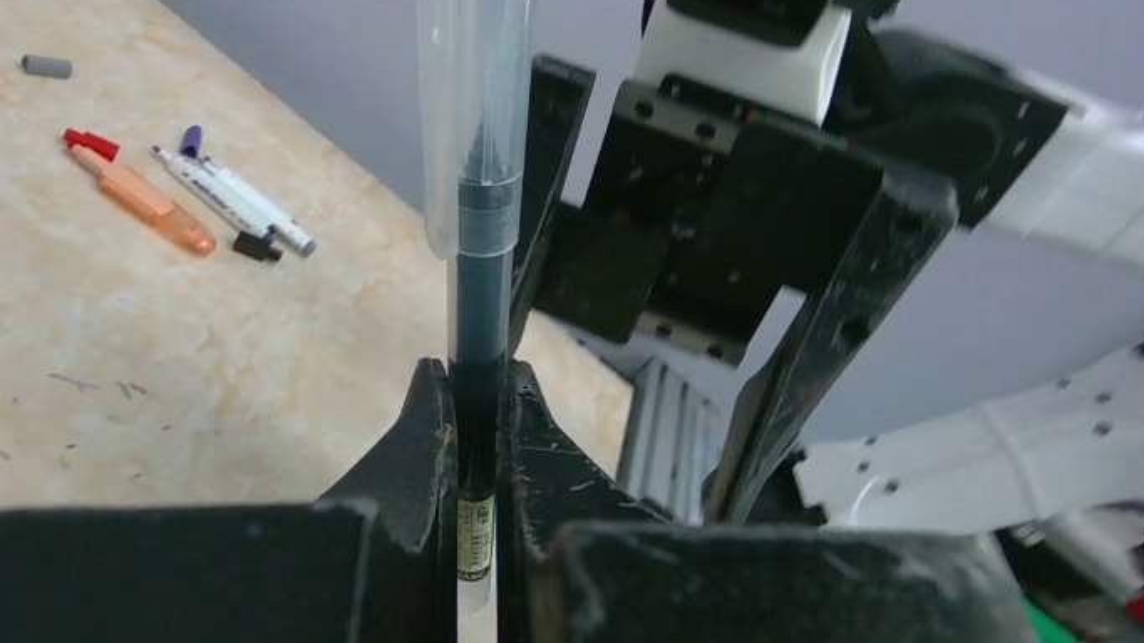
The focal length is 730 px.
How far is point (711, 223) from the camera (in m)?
0.231
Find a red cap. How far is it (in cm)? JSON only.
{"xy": [76, 138], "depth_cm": 48.5}
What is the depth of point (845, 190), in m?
0.210
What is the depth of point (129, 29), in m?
0.624
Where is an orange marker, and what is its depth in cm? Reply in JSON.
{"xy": [126, 185], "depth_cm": 48.1}
